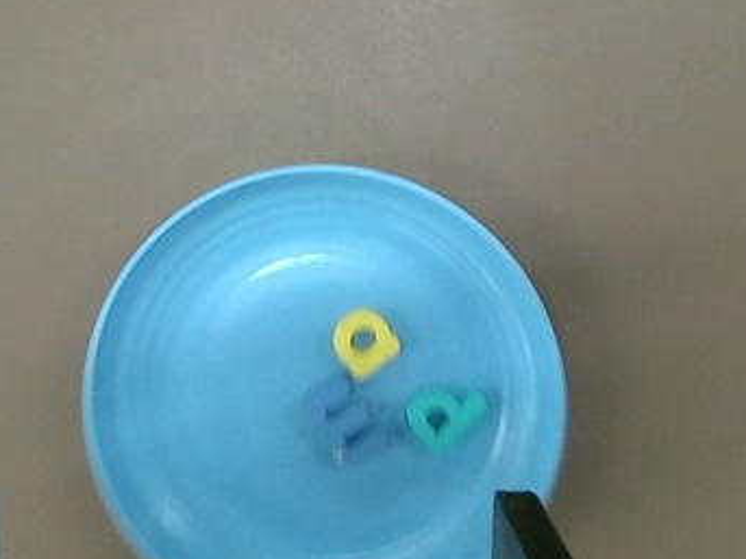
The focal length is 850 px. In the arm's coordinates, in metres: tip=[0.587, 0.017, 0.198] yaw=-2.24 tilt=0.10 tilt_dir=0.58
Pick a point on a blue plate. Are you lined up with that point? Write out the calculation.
Blue plate: pixel (209, 399)
Where the gripper would land: (319, 309)
Offset right in the image ≈ -0.048 m
Offset up in the image ≈ -0.039 m
Image right, in the arm's axes = (cos(yaw), sin(yaw)) = (cos(-2.24), sin(-2.24)) = (-0.620, -0.784)
Image up, in the arm's axes = (-sin(yaw), cos(yaw)) = (0.784, -0.620)
Move = offset right × image right + offset up × image up = -0.048 × (-0.620, -0.784) + (-0.039) × (0.784, -0.620) = (-0.001, 0.062) m
Goal = tip + move = (0.587, 0.017) + (-0.001, 0.062) = (0.586, 0.079) m
Length of the move = √((-0.001)² + 0.062²) = 0.062 m
Lined up (within 0.02 m)? 0.062 ≥ 0.02, so no
